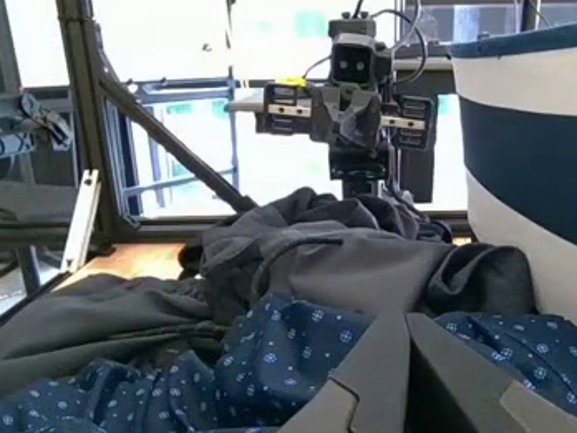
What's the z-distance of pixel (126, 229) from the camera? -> ~81.4 cm
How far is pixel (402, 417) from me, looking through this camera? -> ~6.4 cm
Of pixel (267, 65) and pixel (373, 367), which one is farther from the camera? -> Pixel (267, 65)
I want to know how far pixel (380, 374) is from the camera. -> ~7.5 cm
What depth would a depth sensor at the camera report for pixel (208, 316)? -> ~44.8 cm
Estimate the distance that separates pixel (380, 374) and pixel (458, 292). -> ~26.9 cm
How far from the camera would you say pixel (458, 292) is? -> ~32.5 cm
